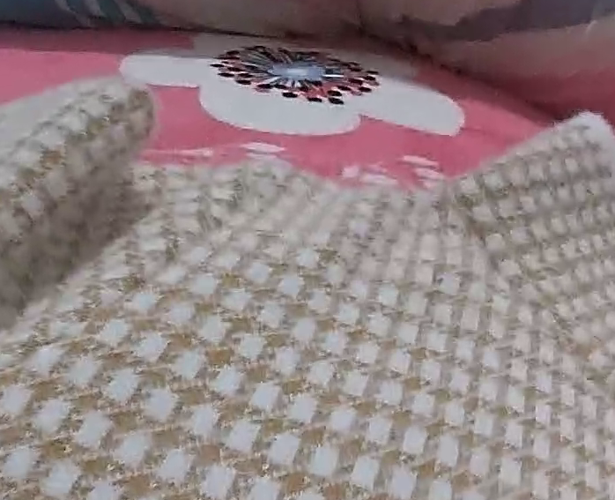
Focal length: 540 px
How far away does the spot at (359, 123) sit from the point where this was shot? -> Depth: 34.6 cm.
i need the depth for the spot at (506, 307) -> I'd say 18.7 cm.
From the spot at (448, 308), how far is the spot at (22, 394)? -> Around 13.2 cm.
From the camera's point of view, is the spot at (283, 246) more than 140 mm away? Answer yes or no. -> yes
